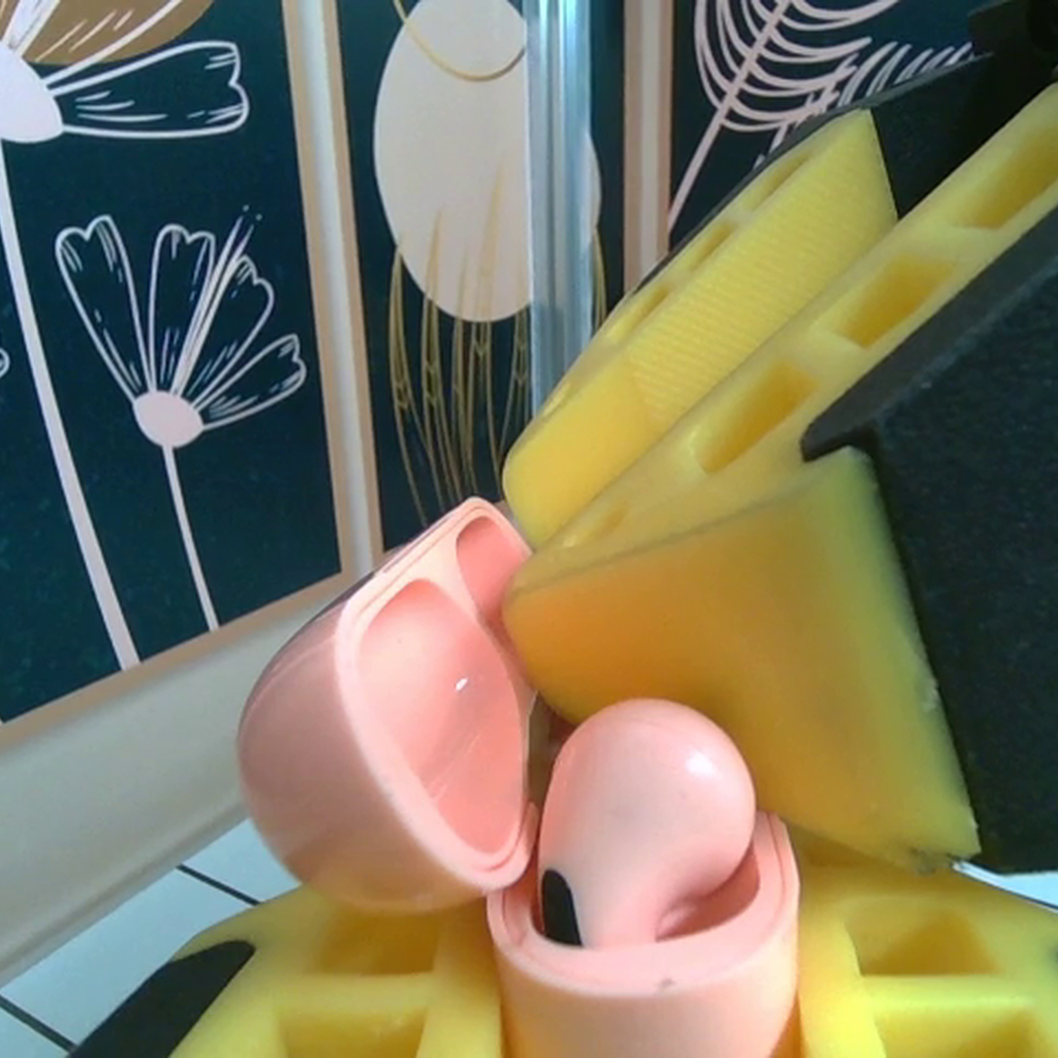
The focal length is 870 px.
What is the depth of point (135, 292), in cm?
46.2
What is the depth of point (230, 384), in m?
0.523
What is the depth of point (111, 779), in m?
0.492
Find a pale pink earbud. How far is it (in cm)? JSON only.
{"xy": [646, 814], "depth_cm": 5.8}
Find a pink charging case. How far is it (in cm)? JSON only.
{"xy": [422, 677], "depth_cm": 6.7}
